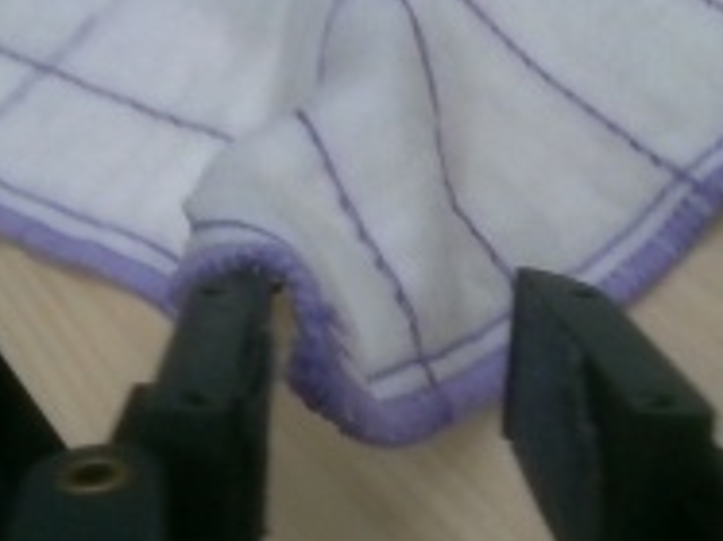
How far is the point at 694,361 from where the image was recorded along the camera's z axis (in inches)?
6.29

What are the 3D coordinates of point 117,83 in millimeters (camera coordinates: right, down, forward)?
(-63, -48, 214)

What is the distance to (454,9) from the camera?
21.0cm

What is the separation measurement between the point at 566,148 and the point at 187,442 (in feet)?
0.448

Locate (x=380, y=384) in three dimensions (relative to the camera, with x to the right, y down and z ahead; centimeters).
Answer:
(0.3, 2.1, 15.2)

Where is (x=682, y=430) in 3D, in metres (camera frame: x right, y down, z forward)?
(0.027, 0.013, 0.072)

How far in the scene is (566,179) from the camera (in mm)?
183

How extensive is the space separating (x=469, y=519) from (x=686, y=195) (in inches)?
3.19

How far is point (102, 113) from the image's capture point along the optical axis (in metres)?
0.209

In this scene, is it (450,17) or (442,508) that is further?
(450,17)

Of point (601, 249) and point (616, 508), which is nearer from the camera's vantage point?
point (616, 508)

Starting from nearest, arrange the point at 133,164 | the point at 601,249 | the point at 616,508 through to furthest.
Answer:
1. the point at 616,508
2. the point at 601,249
3. the point at 133,164

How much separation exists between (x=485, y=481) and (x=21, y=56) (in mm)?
165

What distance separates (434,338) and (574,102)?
0.070m

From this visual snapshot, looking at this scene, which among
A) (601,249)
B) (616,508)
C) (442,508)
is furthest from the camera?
(601,249)

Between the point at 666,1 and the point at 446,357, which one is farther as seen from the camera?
the point at 666,1

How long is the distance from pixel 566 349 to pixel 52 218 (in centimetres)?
14.5

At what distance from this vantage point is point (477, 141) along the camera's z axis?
0.190 m

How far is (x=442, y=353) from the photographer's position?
0.527 feet

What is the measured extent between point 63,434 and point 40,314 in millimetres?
29

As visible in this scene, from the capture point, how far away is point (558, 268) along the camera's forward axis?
17.3cm

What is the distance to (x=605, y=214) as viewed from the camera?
0.582 ft

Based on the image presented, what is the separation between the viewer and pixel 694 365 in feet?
0.524
